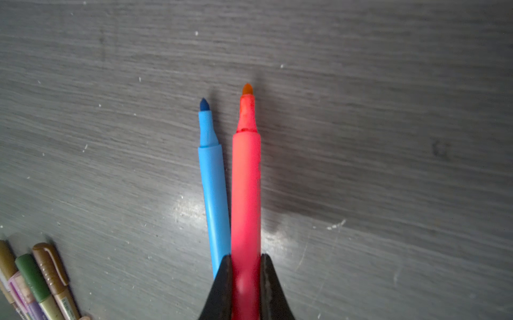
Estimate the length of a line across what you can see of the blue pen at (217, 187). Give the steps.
True size ≈ 1.4 cm
Edge pixels: (203, 189), (225, 186)
Size in pixels = √((225 - 203)² + (189 - 186)²) = 22 px
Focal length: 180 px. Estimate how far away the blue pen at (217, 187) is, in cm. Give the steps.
Depth = focal length × true size / size in pixels = 180 × 1.4 / 22 = 11.5 cm
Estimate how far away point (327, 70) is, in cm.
9.3
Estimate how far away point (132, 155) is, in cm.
14.3
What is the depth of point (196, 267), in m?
0.149
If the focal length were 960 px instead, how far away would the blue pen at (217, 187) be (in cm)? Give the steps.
Depth = focal length × true size / size in pixels = 960 × 1.4 / 22 = 61.1 cm
